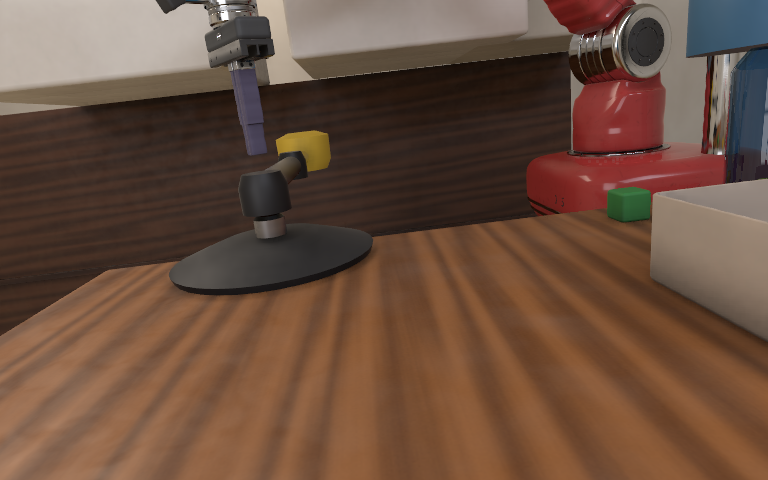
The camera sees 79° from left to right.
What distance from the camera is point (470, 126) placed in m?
1.520

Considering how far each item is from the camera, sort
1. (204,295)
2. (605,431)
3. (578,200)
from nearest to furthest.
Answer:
1. (605,431)
2. (204,295)
3. (578,200)

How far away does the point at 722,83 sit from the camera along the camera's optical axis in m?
0.695

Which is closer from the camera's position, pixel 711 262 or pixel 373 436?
pixel 373 436

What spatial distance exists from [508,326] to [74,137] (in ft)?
5.202

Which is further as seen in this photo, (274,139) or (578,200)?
(274,139)

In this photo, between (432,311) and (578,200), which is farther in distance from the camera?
(578,200)

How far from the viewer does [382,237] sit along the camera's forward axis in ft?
1.966

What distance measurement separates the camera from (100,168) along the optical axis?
1.481 m

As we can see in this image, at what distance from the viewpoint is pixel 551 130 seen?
1.540 meters

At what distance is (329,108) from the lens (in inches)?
58.23

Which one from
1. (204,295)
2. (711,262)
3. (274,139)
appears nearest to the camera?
(711,262)

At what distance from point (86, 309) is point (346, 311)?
0.892 feet

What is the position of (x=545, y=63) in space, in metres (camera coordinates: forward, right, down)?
(1.486, 0.513, -0.560)

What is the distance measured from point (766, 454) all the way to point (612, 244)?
0.300m

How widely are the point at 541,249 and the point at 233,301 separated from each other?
0.308 meters

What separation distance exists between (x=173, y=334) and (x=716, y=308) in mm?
392

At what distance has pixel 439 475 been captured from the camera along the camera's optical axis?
20.0cm

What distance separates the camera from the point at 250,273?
46.1 cm

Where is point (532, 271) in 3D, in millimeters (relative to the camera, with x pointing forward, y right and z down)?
(422, 134, 28)

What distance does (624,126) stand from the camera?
31.76 inches

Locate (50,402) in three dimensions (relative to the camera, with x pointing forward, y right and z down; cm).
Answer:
(29.4, -21.0, 10.2)

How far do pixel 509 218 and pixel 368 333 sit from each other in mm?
1340
